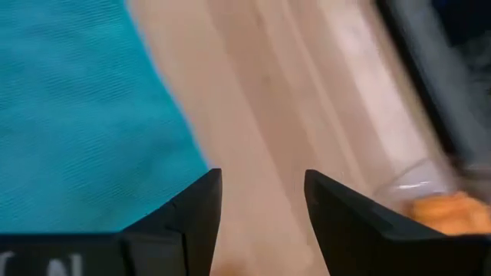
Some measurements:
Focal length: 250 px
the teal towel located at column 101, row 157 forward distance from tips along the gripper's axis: 49 mm.
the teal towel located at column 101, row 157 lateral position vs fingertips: Left 103 mm.
